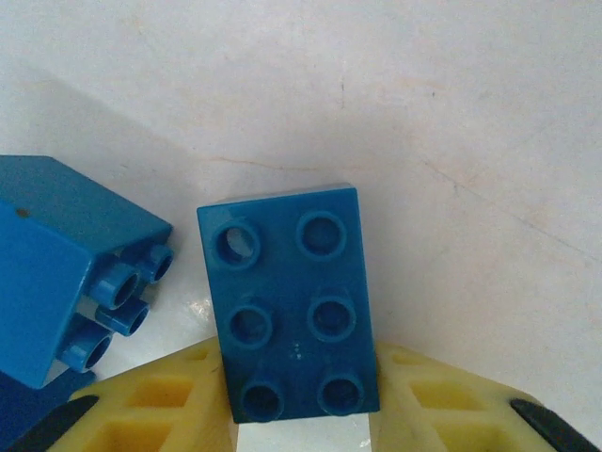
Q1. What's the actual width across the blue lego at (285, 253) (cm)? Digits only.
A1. 3.0

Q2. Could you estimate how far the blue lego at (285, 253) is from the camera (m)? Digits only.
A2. 0.072

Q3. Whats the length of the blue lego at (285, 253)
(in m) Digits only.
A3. 0.046

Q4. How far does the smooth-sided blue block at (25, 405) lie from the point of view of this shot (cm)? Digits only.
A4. 8.5

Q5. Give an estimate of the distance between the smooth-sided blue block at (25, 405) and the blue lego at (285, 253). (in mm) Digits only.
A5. 72

